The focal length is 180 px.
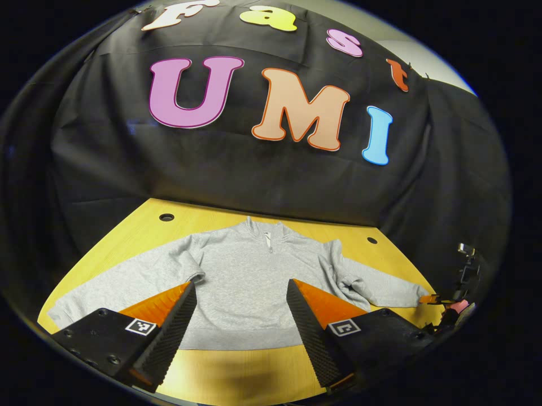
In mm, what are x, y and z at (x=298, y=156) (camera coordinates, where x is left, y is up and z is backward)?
(-97, 179, -595)

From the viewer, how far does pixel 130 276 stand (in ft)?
0.86

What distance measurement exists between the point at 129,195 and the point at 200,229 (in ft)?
1.11

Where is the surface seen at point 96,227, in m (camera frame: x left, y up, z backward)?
(0.680, -0.109, -0.455)

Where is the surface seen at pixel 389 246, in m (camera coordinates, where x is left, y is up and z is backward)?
(-0.536, -0.208, -0.660)

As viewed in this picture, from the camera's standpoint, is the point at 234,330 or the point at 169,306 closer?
the point at 169,306

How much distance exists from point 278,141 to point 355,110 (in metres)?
0.35

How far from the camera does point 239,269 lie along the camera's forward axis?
0.40 metres

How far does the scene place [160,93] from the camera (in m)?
0.39

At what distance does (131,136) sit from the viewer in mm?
440

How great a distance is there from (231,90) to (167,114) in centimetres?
21.9

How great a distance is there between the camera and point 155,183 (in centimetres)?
55.6

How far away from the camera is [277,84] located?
0.45 meters

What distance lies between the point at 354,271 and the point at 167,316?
512 mm

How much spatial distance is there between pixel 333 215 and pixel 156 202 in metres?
0.72

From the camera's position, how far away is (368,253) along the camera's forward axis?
581mm

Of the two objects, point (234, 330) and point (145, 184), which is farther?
point (145, 184)

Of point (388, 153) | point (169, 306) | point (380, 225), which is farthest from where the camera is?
point (380, 225)

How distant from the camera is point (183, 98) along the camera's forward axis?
0.42 metres

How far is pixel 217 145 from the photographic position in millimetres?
528

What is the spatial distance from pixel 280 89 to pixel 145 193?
0.64 metres

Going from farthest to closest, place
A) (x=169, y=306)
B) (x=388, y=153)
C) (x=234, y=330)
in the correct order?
(x=388, y=153) > (x=234, y=330) > (x=169, y=306)

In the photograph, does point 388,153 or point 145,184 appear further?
point 388,153
